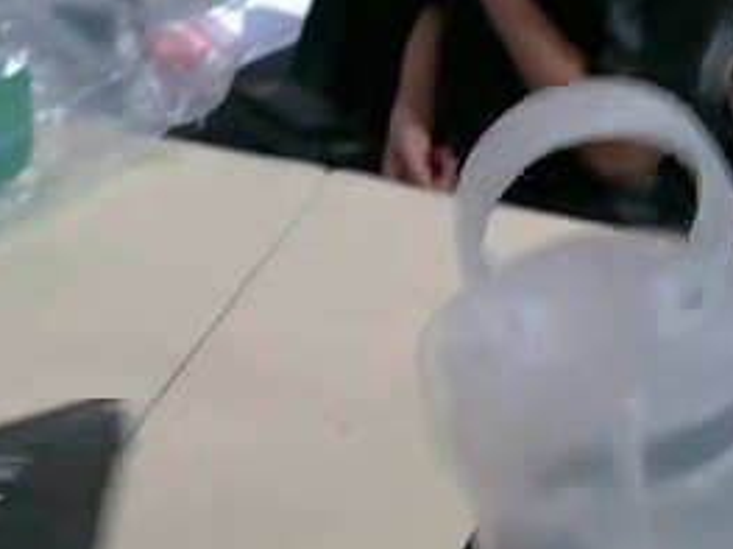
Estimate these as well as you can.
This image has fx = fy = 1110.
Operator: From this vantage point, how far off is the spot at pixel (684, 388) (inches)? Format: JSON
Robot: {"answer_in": 4.7}
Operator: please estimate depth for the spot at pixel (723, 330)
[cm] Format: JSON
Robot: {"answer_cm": 12.5}
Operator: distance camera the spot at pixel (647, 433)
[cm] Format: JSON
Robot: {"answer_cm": 12.0}
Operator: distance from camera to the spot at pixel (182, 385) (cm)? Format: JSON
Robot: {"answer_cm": 51.5}
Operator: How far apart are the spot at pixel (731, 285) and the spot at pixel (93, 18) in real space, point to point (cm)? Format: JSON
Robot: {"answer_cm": 61.1}
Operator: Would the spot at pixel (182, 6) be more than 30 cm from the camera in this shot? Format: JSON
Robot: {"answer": true}
